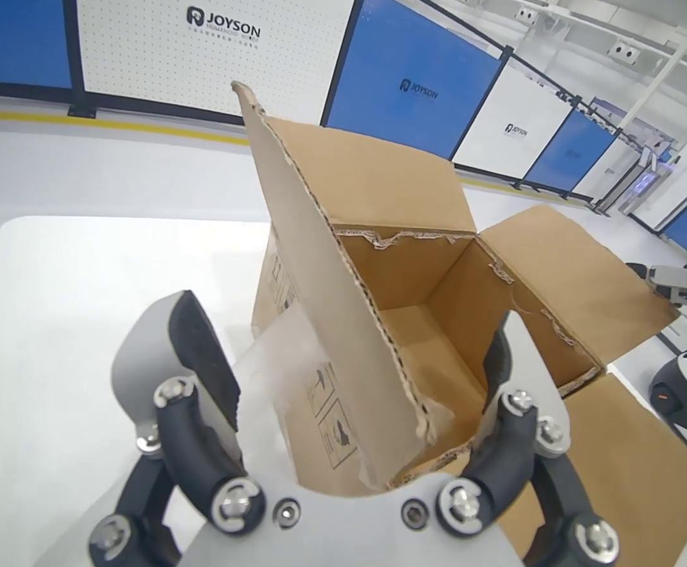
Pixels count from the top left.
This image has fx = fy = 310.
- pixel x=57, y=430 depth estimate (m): 0.25
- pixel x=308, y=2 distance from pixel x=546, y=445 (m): 2.42
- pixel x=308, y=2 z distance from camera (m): 1.79
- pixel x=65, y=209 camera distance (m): 1.24
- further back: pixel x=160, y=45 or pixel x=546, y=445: pixel x=160, y=45
